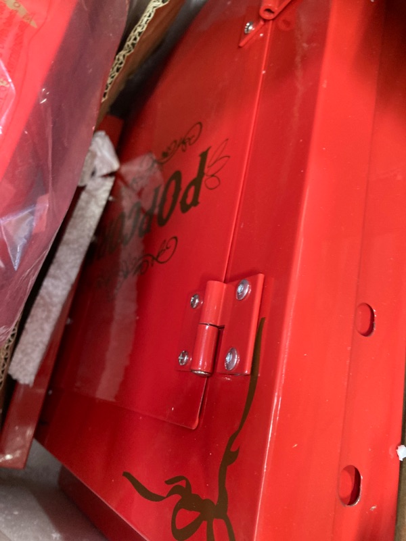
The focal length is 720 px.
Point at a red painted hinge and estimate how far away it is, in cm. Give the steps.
Location: (221, 327)
Endpoints: (198, 373), (251, 276)
Apparent span = √((251 − 198)² + (373 − 276)²) = 111 px
True span ≈ 4.7 cm
Depth = focal length × true span ÷ apparent span = 720 × 4.7 ÷ 111 = 30.5 cm
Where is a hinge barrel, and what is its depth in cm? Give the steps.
Location: (204, 349)
Endpoints: (201, 375), (208, 324)
Apparent span = √((208 − 201)² + (375 − 324)²) = 51 px
True span ≈ 2.2 cm
Depth = focal length × true span ÷ apparent span = 720 × 2.2 ÷ 51 = 31.1 cm
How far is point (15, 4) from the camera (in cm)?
30.8
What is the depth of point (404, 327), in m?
0.309
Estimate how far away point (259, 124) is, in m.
0.337
